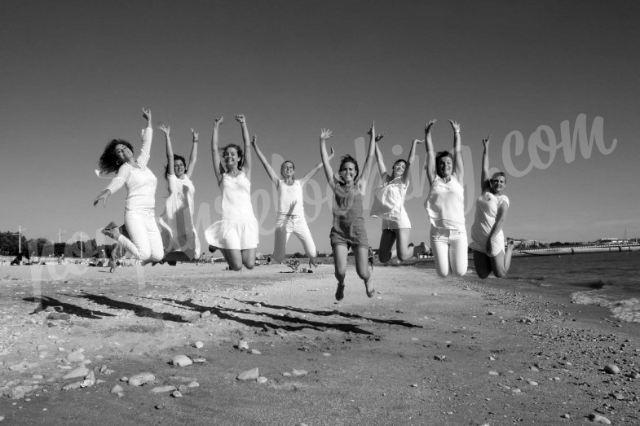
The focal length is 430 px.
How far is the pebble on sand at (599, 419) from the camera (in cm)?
544.9
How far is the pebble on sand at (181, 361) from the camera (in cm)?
683.4
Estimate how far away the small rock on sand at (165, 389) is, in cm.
561.5
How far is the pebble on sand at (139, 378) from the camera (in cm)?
587.5
